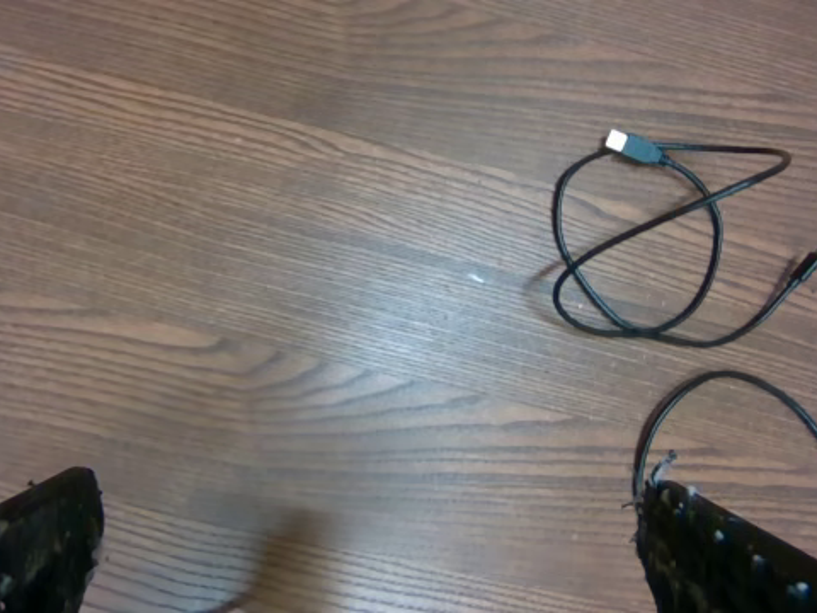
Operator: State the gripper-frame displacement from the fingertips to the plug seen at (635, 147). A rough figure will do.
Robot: To get to the plug seen at (635, 147): 7 inches right, 0 inches up and 14 inches forward.
